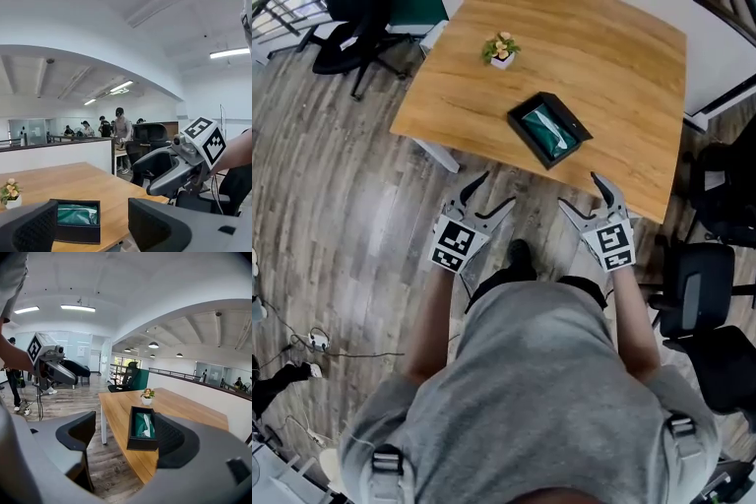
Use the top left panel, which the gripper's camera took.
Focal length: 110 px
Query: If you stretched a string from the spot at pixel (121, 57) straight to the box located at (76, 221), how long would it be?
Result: 224 centimetres
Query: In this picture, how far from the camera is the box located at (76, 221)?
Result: 25 centimetres
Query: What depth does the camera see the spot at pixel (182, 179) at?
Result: 20 centimetres
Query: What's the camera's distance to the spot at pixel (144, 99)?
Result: 521 centimetres
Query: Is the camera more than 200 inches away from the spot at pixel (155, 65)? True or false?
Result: false
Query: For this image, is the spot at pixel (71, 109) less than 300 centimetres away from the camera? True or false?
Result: false
